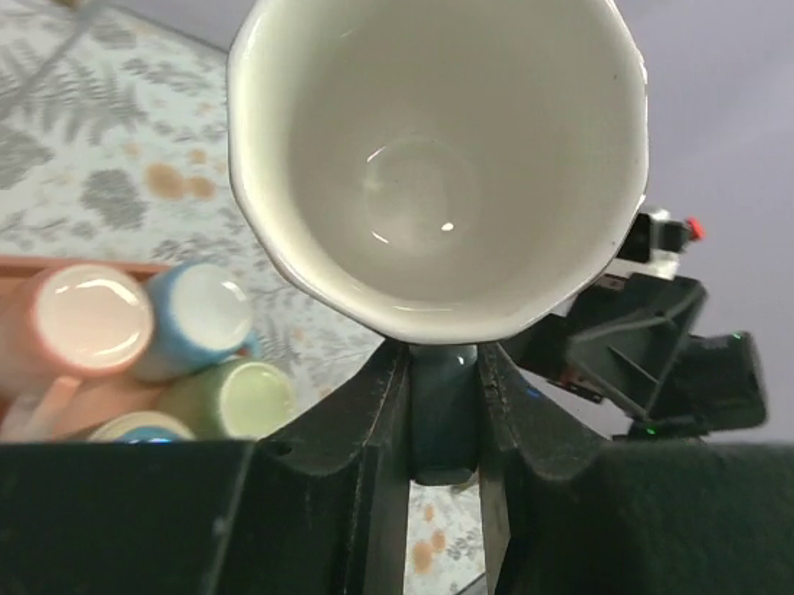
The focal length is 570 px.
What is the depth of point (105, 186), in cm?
51.9
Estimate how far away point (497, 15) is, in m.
0.127
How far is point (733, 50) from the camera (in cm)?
79.3
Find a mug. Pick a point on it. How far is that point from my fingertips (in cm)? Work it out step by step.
Where the fingertips would meet: at (445, 345), depth ≈ 14.9 cm
Mug: at (440, 134), depth ≈ 15.2 cm
Ahead = object depth - fingertip depth = 15.2 - 14.9 = 0.3 cm
Right of the fingertips ≈ -0.1 cm
Down from the fingertips ≈ -5.6 cm
Distance = √(ahead² + right² + down²) = √(0.3² + (-0.1)² + (-5.6)²) = 5.6 cm
